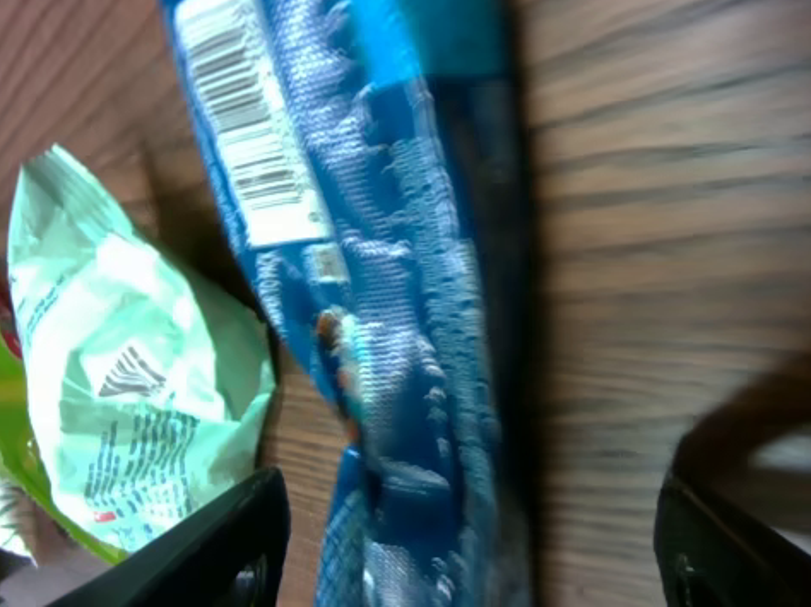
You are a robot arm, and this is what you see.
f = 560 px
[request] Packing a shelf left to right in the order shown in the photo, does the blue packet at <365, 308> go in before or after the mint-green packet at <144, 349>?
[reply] after
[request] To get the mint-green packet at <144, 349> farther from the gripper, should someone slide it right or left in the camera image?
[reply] left
